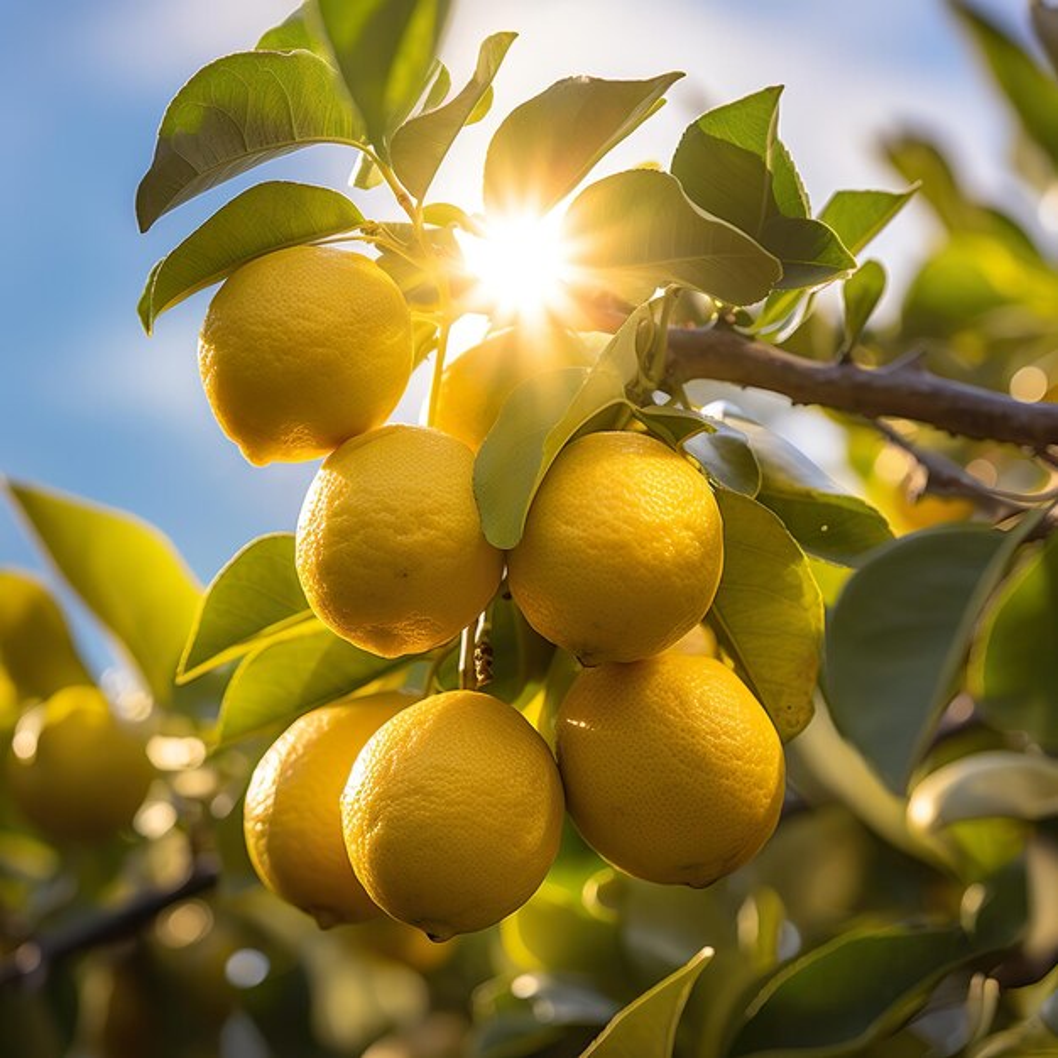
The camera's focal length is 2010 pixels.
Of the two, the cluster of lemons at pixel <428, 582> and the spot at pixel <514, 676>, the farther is the spot at pixel <514, 676>.
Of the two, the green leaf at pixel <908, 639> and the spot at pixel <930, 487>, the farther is the spot at pixel <930, 487>.
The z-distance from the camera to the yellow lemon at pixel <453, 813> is 58 centimeters.
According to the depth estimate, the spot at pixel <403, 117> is 63 centimeters from the camera.
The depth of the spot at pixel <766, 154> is 64 centimeters.
